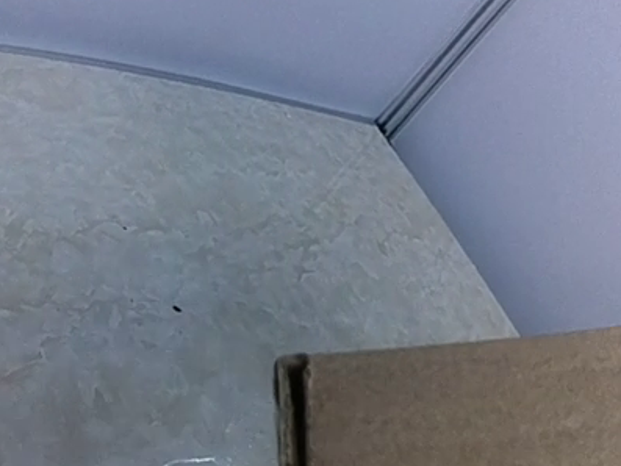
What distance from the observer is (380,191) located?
27.40 inches

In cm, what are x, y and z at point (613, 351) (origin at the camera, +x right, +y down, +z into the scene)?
(3.8, 1.5, 6.2)

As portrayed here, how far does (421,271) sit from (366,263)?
89mm

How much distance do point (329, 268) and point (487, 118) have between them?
1.373 feet

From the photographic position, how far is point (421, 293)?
590 mm

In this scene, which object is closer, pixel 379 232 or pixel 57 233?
pixel 57 233

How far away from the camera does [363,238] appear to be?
0.593 meters

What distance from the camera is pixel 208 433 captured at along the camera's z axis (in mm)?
329

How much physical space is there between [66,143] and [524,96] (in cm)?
61.3

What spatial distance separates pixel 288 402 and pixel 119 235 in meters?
0.363

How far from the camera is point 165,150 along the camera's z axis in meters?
0.494

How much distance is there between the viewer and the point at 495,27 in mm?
774

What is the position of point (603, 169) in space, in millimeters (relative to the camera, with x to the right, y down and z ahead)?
(385, -86, 658)

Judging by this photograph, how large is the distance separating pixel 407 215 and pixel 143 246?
0.388 metres

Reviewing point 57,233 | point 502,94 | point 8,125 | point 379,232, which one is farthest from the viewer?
point 502,94

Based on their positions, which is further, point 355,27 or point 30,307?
point 355,27

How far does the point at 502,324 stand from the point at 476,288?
57mm

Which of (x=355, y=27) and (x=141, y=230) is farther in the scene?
(x=355, y=27)

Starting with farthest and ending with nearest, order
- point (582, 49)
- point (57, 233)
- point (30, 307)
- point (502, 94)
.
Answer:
point (502, 94), point (582, 49), point (57, 233), point (30, 307)

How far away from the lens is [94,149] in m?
0.439

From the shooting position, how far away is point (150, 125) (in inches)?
19.96

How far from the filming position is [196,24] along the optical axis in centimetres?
58.5

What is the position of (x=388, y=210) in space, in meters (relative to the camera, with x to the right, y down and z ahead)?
(0.096, -0.028, 0.677)
